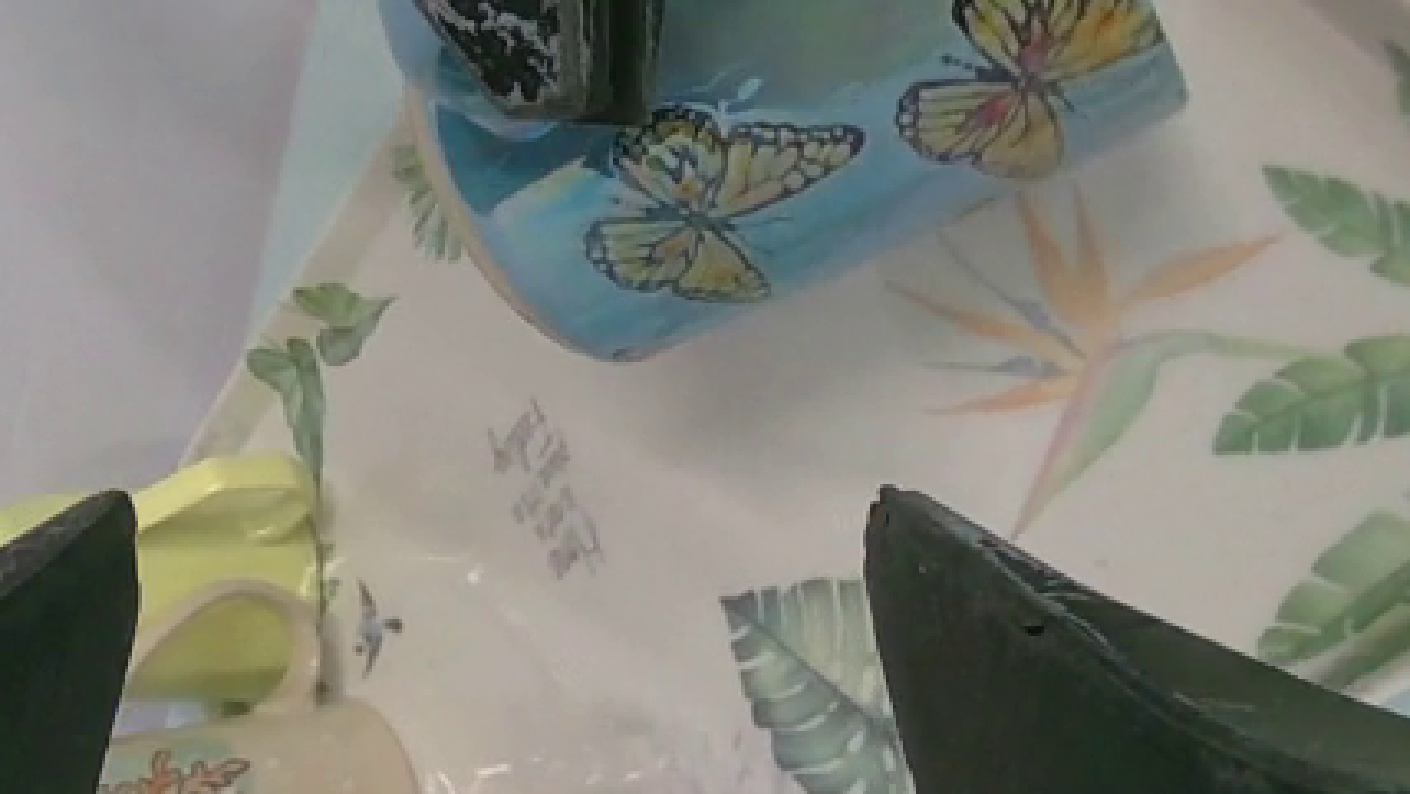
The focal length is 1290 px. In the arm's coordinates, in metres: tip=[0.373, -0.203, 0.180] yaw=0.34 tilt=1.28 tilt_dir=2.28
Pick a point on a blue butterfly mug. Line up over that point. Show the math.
Blue butterfly mug: at (838, 67)
Spot straight below the gripper: (1155, 573)
Gap right in the picture ≈ 0.005 m (measured parallel to the ground, though from here the point appears left of the landing spot)
Gap up in the picture ≈ 0.074 m
Picture right, in the arm's axes = (cos(yaw), sin(yaw)) = (cos(0.34), sin(0.34)) = (0.943, 0.333)
Picture up, in the arm's axes = (-sin(yaw), cos(yaw)) = (-0.333, 0.943)
Move = gap right × picture right + gap up × picture up = 0.005 × (0.943, 0.333) + 0.074 × (-0.333, 0.943) = (-0.020, 0.071) m
Goal = tip + move = (0.373, -0.203) + (-0.020, 0.071) = (0.353, -0.132) m
Length of the move = √((-0.020)² + 0.071²) = 0.074 m
Lined up already (within 0.02 m)? 0.074 ≥ 0.02, so no
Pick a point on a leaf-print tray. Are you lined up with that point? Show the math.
Leaf-print tray: at (640, 627)
Spot straight below the gripper: (1155, 573)
Gap right in the picture ≈ -0.139 m
Gap up in the picture ≈ -0.006 m
Picture right, in the arm's axes = (cos(yaw), sin(yaw)) = (cos(0.34), sin(0.34)) = (0.943, 0.333)
Picture up, in the arm's axes = (-sin(yaw), cos(yaw)) = (-0.333, 0.943)
Move = gap right × picture right + gap up × picture up = -0.139 × (0.943, 0.333) + (-0.006) × (-0.333, 0.943) = (-0.129, -0.052) m
Goal = tip + move = (0.373, -0.203) + (-0.129, -0.052) = (0.244, -0.255) m
Length of the move = √((-0.129)² + (-0.052)²) = 0.139 m
Lined up (within 0.02 m)? 0.139 ≥ 0.02, so no
